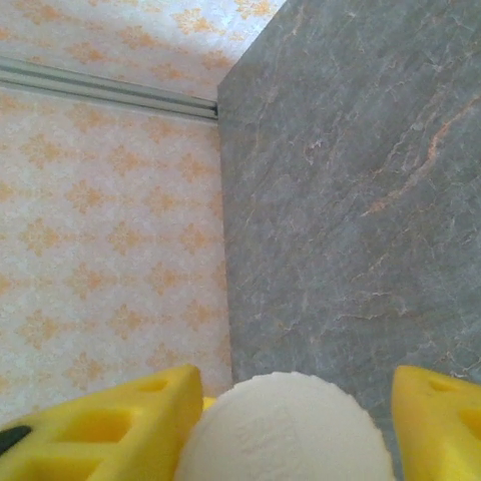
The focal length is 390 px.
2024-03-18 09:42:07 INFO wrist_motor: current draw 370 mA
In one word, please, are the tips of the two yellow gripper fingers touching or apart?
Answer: Apart
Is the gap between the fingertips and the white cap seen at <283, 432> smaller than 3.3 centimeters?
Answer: yes
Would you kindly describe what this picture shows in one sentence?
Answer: A yellow gripper and a round white cap with ridged edges are seen close up, with a grey marbled surface and a pale surface with an orange floral pattern behind them.
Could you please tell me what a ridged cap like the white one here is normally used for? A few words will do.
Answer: Closing a bottle or container
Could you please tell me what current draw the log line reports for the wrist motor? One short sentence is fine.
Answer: The wrist motor's reported current draw is 370 mA.
